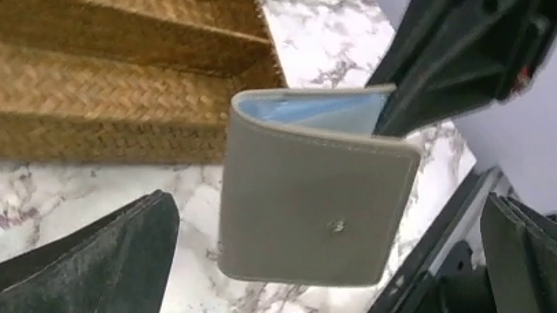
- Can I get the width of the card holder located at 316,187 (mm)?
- 72mm
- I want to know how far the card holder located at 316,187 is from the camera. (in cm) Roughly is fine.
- 20cm
